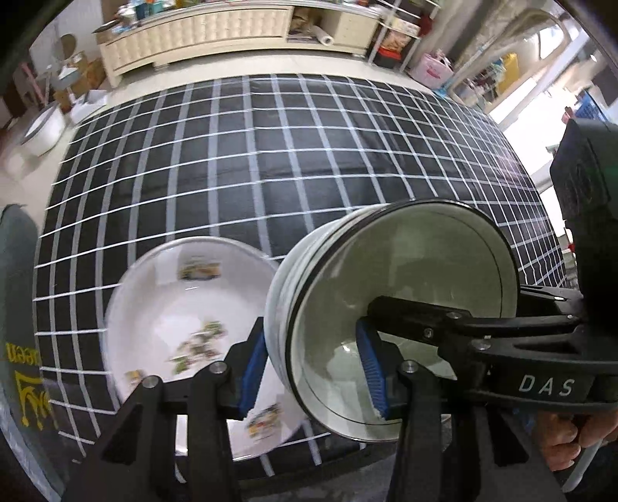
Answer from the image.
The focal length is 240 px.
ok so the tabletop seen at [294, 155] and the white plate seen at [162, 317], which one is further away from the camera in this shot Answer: The tabletop.
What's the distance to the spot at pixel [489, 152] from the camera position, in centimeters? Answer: About 41.9 centimeters.
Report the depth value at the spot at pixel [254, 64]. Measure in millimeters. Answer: About 975 millimeters.
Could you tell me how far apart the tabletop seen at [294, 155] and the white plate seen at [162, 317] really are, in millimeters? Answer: About 236 millimeters.
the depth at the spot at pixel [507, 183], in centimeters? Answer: About 40.0 centimeters.
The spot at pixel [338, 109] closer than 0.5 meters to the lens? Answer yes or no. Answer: Yes.
